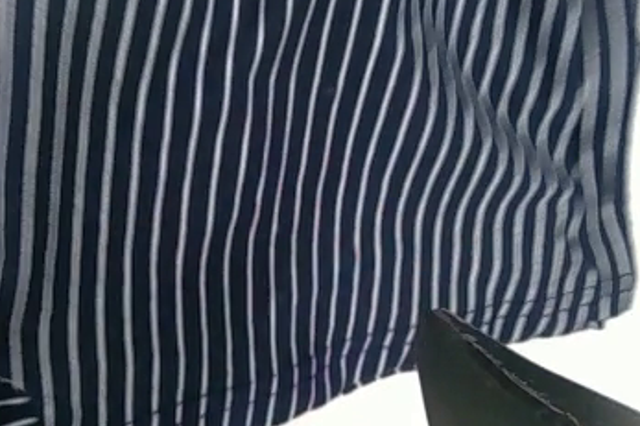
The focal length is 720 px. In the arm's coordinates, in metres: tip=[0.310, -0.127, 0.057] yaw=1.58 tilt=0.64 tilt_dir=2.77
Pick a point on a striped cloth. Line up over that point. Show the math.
Striped cloth: pixel (321, 48)
Going straight down, the gripper lands at: (171, 260)
Gap right in the image ≈ 0.039 m
Gap up in the image ≈ 0.053 m
Image right, in the arm's axes = (cos(yaw), sin(yaw)) = (cos(1.58), sin(1.58)) = (-0.009, 1.000)
Image up, in the arm's axes = (-sin(yaw), cos(yaw)) = (-1.000, -0.009)
Move = gap right × image right + gap up × image up = 0.039 × (-0.009, 1.000) + 0.053 × (-1.000, -0.009) = (-0.053, 0.039) m
Goal = tip + move = (0.310, -0.127) + (-0.053, 0.039) = (0.257, -0.088) m
Length of the move = √((-0.053)² + 0.039²) = 0.066 m
Already lined up (within 0.02 m)? 0.066 ≥ 0.02, so no
